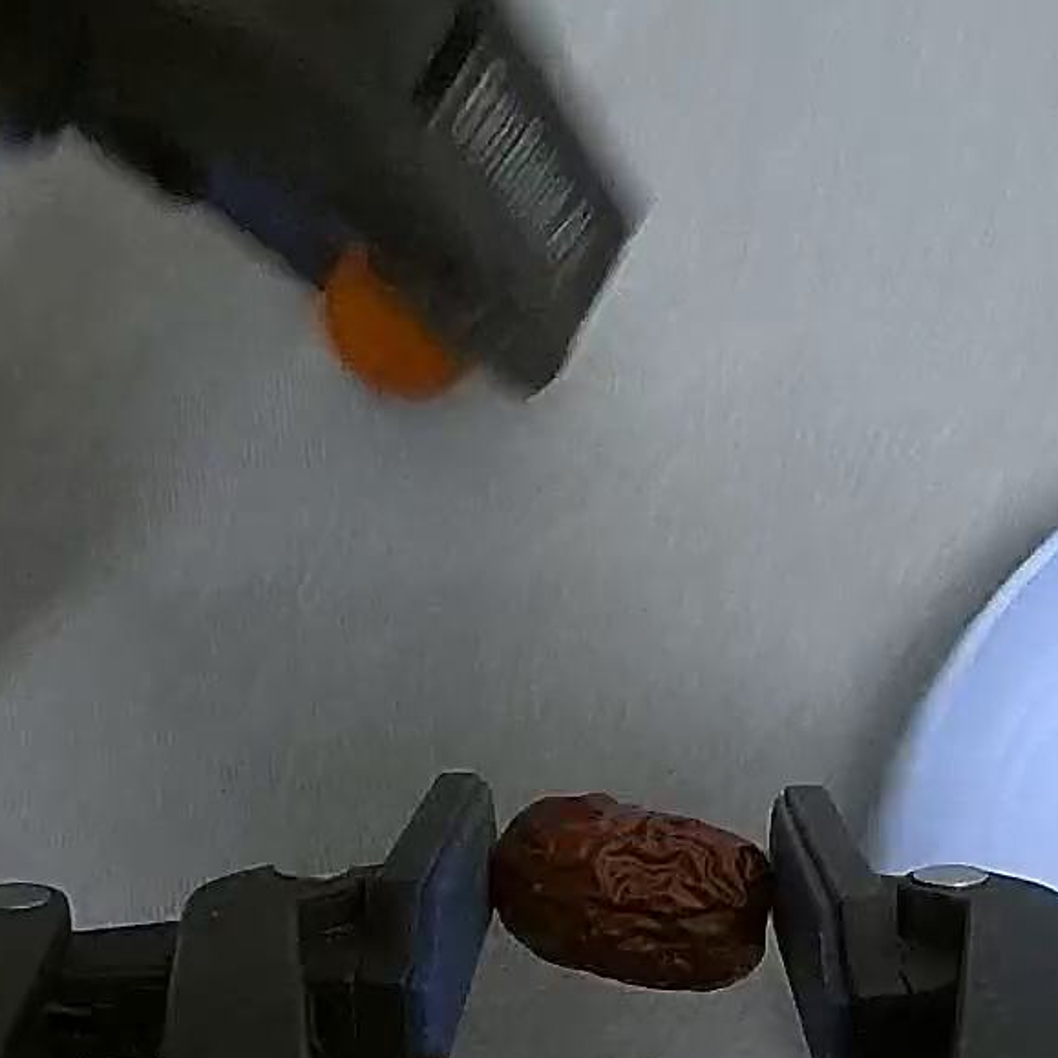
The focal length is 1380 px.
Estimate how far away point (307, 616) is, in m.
0.249
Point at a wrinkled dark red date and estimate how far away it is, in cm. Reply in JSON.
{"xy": [634, 892], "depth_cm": 13.3}
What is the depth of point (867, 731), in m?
0.233
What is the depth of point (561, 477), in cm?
26.4
